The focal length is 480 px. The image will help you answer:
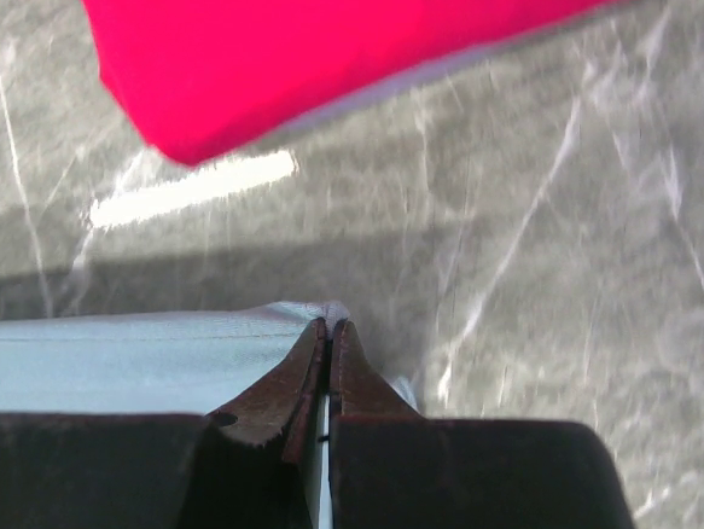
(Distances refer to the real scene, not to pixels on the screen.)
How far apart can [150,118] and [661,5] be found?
21.2cm

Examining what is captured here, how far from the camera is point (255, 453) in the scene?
45mm

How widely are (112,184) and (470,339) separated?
209 millimetres

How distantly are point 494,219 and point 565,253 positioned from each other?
38 millimetres

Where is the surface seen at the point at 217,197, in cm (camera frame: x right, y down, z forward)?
(-7.0, -3.5, 24.8)

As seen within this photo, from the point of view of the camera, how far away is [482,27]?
0.166 meters

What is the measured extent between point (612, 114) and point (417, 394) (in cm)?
16.7

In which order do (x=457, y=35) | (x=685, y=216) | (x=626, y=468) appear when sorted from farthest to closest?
(x=626, y=468), (x=685, y=216), (x=457, y=35)

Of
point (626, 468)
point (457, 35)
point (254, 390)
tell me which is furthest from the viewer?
point (626, 468)

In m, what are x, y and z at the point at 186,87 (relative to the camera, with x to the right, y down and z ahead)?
(-0.061, -0.065, 0.175)

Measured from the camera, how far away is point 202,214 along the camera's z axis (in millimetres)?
252

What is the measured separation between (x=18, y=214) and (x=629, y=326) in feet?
1.105

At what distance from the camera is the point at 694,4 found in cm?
19.6

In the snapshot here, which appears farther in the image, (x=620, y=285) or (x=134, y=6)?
(x=620, y=285)

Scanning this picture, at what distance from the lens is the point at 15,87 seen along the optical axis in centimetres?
25.0

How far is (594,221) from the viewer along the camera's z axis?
22.3 centimetres

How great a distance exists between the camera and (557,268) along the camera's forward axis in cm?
23.1

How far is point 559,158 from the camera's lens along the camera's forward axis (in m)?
0.218

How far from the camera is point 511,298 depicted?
0.239 meters

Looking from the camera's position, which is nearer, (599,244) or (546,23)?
(546,23)

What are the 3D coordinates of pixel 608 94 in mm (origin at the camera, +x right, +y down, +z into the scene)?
(113, -75, 209)

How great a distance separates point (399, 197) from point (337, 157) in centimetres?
3.6

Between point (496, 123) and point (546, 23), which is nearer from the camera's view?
point (546, 23)
